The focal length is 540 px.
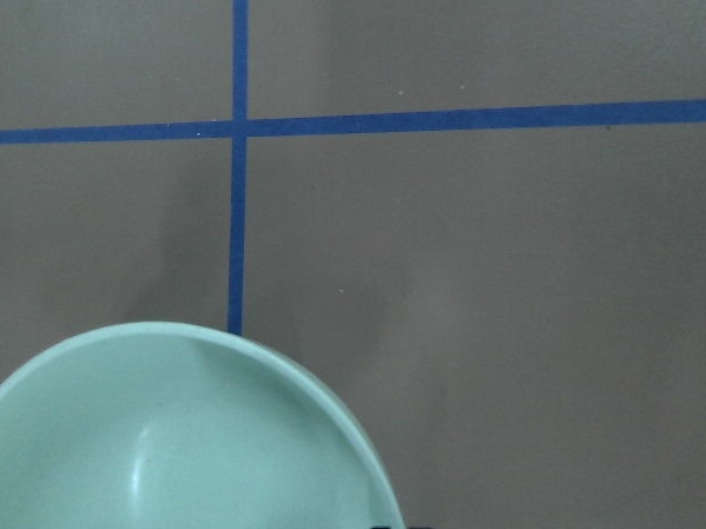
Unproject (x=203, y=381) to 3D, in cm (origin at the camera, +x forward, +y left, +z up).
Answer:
(18.7, 5.1, -4.0)

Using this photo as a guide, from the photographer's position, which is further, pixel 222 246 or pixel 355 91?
pixel 222 246

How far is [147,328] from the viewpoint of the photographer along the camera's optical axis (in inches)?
6.80

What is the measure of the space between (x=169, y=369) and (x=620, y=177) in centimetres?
21.4

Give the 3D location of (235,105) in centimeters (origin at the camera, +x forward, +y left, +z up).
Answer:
(32.5, 7.0, 9.5)

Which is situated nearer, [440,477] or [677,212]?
[677,212]

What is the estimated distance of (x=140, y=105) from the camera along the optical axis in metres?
0.35

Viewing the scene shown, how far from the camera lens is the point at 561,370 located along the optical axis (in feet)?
0.88

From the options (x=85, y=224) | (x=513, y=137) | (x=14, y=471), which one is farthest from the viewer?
(x=85, y=224)

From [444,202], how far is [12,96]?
1.060 feet

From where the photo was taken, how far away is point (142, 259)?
0.35 meters

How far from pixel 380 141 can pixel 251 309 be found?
0.12m

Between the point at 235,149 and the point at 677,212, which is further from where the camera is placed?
the point at 235,149

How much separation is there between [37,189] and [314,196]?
0.704 ft

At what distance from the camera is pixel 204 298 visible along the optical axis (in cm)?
33.7

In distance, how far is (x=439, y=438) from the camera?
0.29 metres

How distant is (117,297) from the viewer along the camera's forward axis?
1.185ft

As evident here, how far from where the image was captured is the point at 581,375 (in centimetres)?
26.4

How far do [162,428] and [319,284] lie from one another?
0.14 metres

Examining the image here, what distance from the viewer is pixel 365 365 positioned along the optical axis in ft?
0.99

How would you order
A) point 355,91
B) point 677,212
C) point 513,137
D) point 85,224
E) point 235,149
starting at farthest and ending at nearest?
point 85,224
point 235,149
point 355,91
point 513,137
point 677,212

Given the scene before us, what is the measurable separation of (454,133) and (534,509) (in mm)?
195

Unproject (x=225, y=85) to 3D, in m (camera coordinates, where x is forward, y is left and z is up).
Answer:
(0.326, 0.076, 0.108)
